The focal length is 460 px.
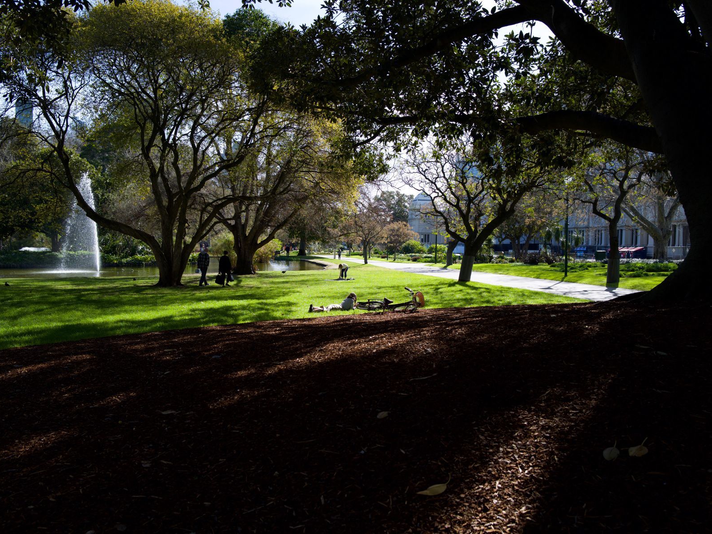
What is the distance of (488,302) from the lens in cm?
1254

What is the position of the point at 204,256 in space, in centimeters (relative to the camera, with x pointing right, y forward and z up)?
(-645, 1962, 46)

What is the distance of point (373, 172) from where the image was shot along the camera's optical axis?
11502 mm

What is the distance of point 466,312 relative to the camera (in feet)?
25.0

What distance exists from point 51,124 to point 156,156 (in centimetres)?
765

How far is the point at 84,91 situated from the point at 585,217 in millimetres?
54683

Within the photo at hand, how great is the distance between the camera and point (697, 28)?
710cm

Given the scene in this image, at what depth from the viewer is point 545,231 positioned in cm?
4390

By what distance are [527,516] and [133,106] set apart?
744 inches

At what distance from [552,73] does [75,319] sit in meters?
11.1

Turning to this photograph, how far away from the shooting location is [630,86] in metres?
9.24

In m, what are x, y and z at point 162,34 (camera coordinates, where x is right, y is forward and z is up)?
(-6.04, 14.44, 7.27)

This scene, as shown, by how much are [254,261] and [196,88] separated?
1971 cm

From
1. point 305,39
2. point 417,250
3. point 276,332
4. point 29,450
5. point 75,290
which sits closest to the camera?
point 29,450

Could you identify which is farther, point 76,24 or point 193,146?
point 193,146

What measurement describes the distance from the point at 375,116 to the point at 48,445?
7.55 meters

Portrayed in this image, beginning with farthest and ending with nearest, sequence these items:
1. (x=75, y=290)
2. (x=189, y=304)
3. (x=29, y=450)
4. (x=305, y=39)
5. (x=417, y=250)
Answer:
1. (x=417, y=250)
2. (x=75, y=290)
3. (x=189, y=304)
4. (x=305, y=39)
5. (x=29, y=450)

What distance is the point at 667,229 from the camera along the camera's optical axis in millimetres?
30389

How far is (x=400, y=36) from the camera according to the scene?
787 cm

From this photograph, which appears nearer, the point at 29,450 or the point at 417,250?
the point at 29,450

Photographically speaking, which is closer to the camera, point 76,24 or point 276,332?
point 276,332

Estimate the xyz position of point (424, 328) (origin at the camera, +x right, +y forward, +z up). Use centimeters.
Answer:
(80, 536, -71)

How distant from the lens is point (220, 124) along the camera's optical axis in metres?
17.4
